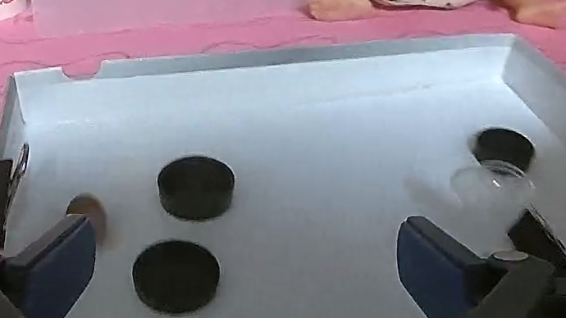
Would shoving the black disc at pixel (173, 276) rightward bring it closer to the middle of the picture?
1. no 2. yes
2
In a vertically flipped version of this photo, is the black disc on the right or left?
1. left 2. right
1
